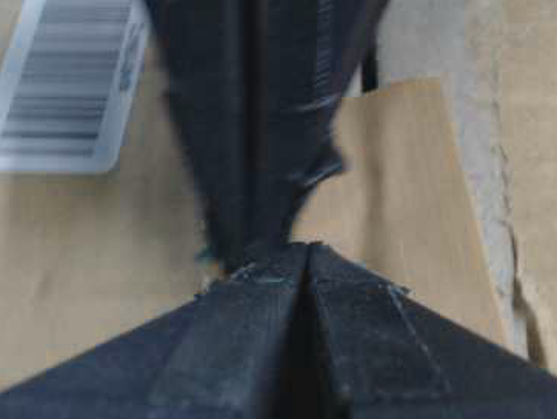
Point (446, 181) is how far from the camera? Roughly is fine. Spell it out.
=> sixteen centimetres
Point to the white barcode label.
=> (73, 67)
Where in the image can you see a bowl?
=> no bowl visible
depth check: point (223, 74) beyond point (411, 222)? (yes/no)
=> no
